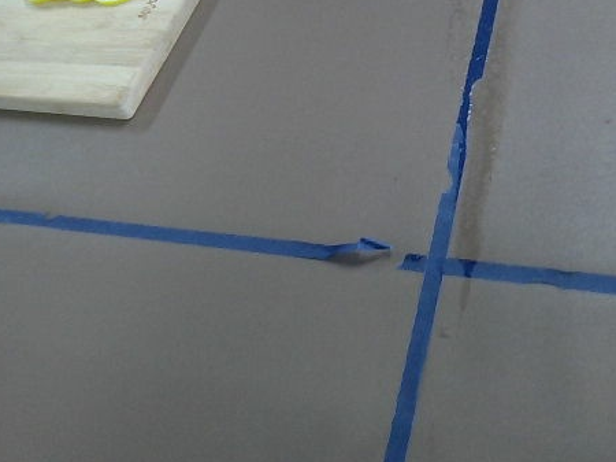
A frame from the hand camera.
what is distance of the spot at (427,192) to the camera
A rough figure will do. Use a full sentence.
Looking through the camera, the spot at (427,192) is about 36 centimeters away.
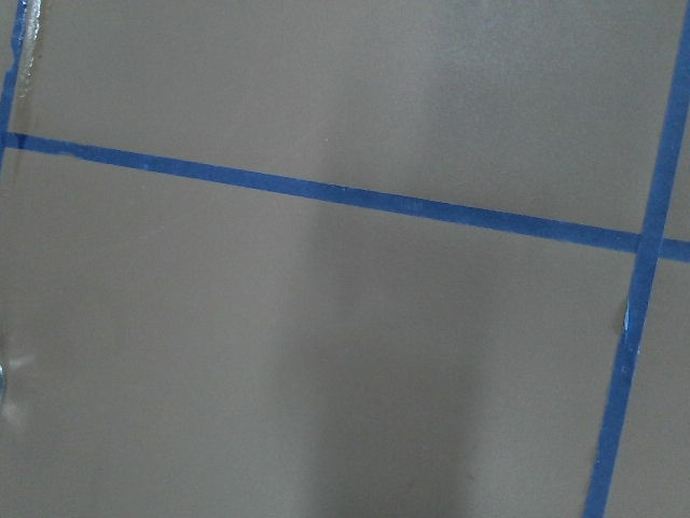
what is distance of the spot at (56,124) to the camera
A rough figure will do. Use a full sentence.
Looking through the camera, the spot at (56,124) is about 33 centimeters away.
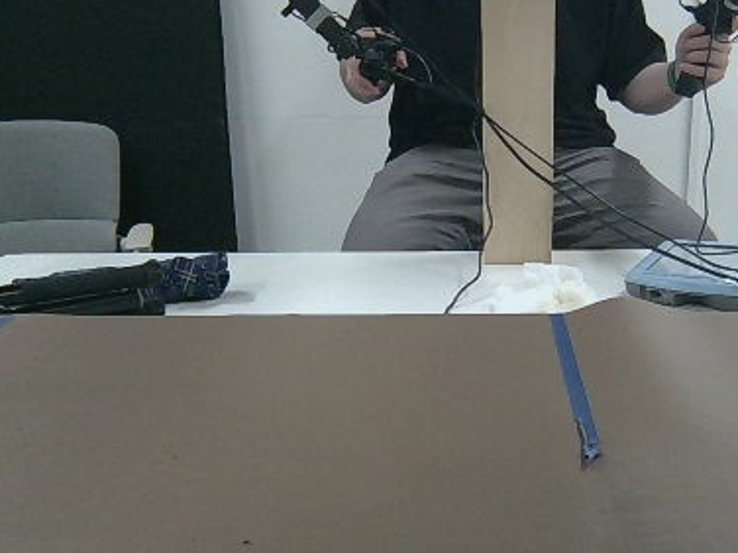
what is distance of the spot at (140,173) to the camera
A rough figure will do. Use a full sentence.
Looking through the camera, the spot at (140,173) is about 243 centimeters away.
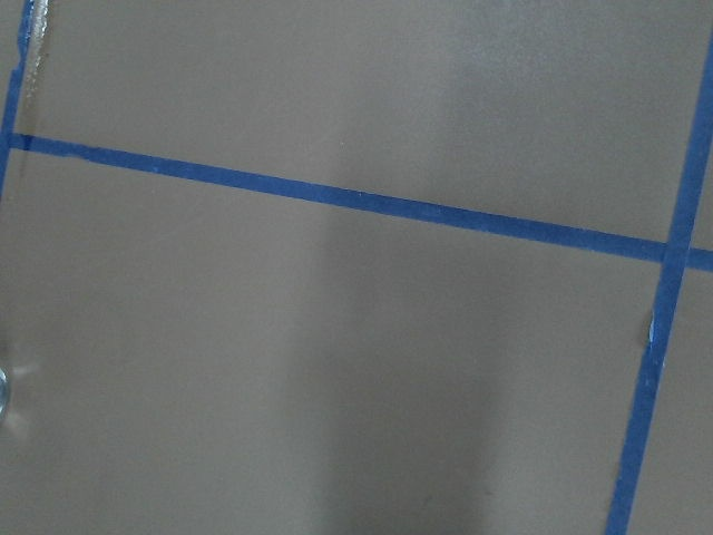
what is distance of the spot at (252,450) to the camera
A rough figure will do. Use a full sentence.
Looking through the camera, the spot at (252,450) is about 30 centimeters away.
